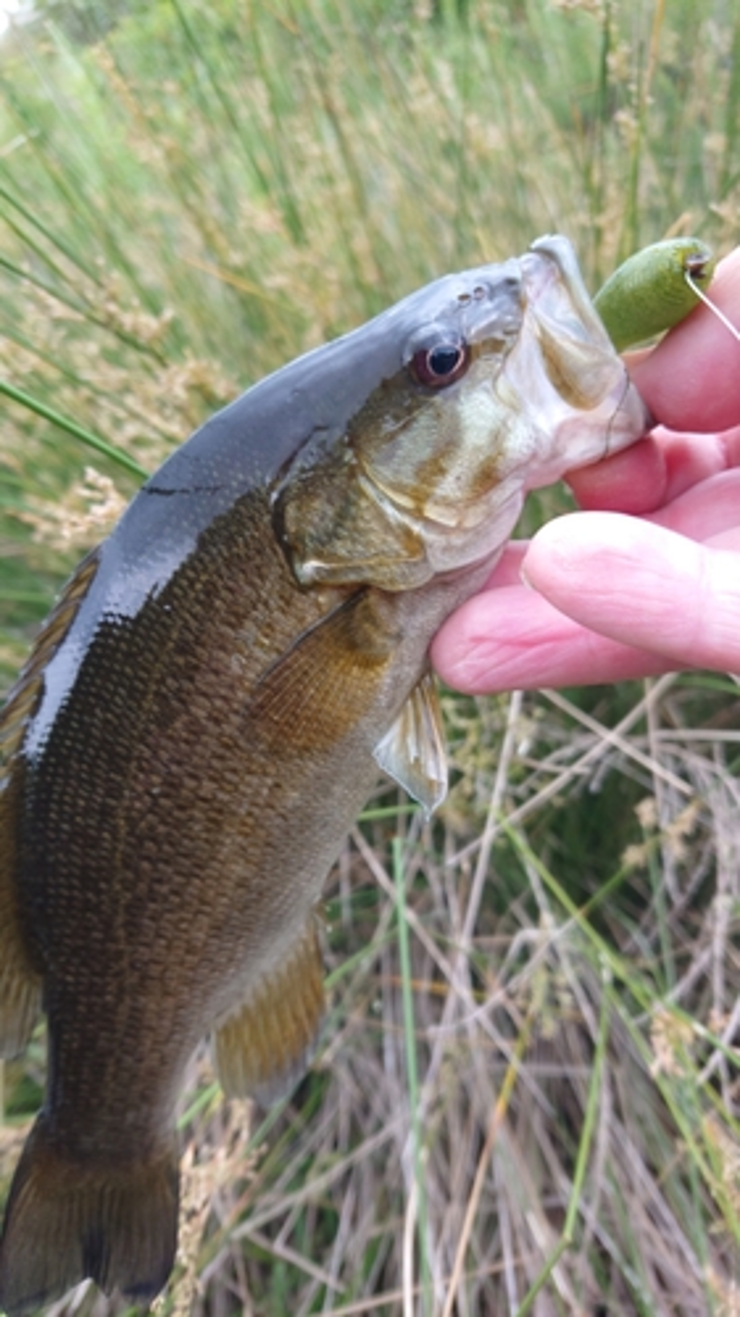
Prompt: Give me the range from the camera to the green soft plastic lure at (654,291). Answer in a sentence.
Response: Looking through the camera, the green soft plastic lure at (654,291) is about 312 mm away.

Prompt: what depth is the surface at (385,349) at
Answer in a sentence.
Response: The distance from the camera to the surface at (385,349) is 321 mm.

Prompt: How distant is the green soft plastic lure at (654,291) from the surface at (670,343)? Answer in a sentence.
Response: The 3D distance between the surface at (670,343) and the green soft plastic lure at (654,291) comes to 27 mm.

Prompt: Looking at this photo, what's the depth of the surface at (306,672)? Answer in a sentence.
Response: The depth of the surface at (306,672) is 328 mm.

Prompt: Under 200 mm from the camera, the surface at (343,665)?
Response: No

